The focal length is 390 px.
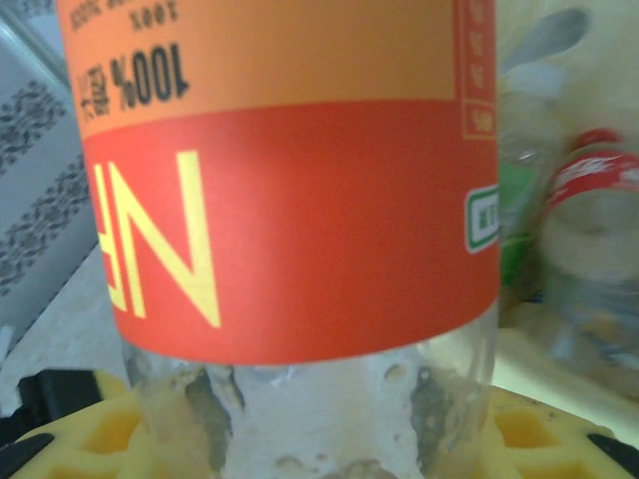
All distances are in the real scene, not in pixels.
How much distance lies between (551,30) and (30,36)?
2.380 feet

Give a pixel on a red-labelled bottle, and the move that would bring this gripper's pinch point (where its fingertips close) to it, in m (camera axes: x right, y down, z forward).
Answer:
(589, 201), offset (0.143, -0.058, 0.113)

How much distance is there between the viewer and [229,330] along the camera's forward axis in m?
0.048

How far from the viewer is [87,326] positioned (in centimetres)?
60.8

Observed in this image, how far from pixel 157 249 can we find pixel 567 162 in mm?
263

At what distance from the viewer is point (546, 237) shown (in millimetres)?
219

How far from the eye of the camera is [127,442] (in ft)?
0.224

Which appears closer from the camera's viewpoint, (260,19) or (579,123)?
(260,19)

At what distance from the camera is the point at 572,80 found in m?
0.267

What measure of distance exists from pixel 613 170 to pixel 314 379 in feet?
0.772

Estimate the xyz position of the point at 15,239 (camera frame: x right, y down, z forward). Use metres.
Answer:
(-0.520, -0.006, 0.663)

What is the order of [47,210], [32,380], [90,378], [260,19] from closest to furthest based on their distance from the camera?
[260,19] < [32,380] < [90,378] < [47,210]

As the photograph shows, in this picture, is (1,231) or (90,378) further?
(1,231)

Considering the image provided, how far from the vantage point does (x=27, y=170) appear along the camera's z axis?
0.660 m

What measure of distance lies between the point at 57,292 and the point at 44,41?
0.434m

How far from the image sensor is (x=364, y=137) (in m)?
0.046

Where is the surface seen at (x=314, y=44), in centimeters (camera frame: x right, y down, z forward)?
(-0.1, -2.2, 4.3)

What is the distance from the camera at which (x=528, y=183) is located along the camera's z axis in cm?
23.5
